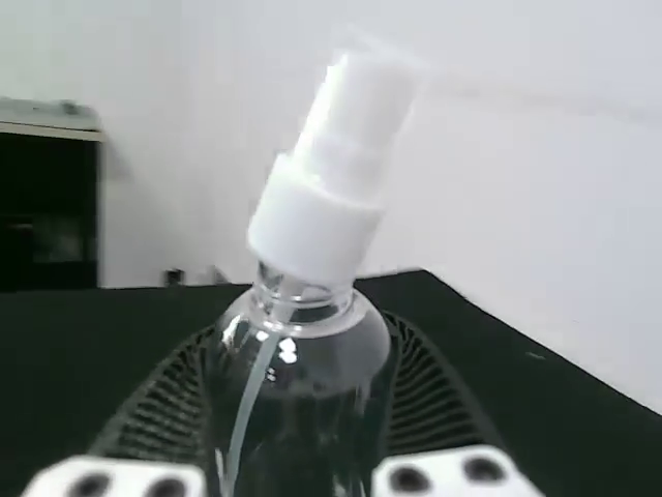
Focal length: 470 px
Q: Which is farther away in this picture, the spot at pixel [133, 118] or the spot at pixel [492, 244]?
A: the spot at pixel [133, 118]
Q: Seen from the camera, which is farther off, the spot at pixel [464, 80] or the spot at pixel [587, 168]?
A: the spot at pixel [464, 80]
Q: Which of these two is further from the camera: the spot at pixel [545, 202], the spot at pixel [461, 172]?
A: the spot at pixel [461, 172]
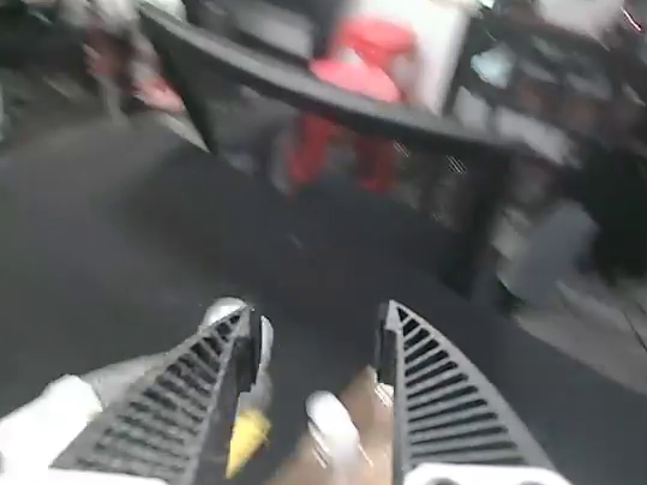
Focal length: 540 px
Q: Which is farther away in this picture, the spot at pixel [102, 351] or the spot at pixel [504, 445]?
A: the spot at pixel [102, 351]
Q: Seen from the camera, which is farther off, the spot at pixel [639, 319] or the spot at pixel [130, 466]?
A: the spot at pixel [639, 319]
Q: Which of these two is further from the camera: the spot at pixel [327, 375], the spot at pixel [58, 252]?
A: the spot at pixel [58, 252]
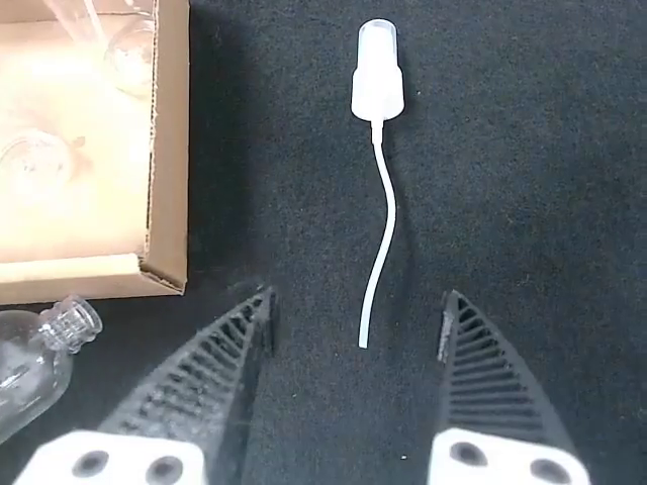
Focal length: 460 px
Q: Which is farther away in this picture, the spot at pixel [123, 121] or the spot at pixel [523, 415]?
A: the spot at pixel [123, 121]
